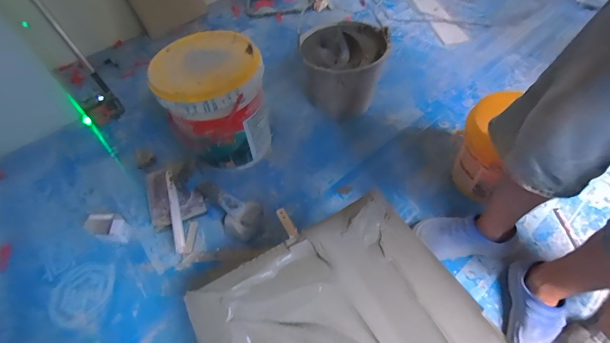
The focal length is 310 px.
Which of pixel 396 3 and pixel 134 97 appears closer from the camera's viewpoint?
pixel 134 97

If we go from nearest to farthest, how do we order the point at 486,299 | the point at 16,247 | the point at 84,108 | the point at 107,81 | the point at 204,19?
the point at 486,299
the point at 16,247
the point at 84,108
the point at 107,81
the point at 204,19

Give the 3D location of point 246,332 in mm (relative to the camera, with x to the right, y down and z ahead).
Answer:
(-77, 212, 407)

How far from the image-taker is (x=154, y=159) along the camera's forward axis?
3.555 ft

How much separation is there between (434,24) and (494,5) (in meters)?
0.311

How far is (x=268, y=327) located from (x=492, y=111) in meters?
0.750

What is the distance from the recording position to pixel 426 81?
1249 mm

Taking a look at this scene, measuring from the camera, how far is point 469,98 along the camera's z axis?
116.8cm

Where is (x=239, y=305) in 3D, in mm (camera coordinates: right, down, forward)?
(-91, 186, 428)

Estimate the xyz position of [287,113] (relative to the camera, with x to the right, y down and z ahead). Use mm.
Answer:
(-69, -227, 1200)

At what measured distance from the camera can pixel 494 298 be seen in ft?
2.423

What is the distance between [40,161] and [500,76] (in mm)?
1781

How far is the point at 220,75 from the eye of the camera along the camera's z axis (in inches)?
32.42

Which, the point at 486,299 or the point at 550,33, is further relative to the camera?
the point at 550,33

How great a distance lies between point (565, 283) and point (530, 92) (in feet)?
1.265

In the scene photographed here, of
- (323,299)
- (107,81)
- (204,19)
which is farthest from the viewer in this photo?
(204,19)

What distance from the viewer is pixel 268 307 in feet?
1.398

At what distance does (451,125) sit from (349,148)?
37.3 cm

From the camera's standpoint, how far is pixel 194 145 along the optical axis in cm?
90.6

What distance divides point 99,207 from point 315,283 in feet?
2.838

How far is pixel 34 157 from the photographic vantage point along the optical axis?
3.735 feet

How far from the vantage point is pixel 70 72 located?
1436mm

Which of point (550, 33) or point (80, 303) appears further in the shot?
point (550, 33)
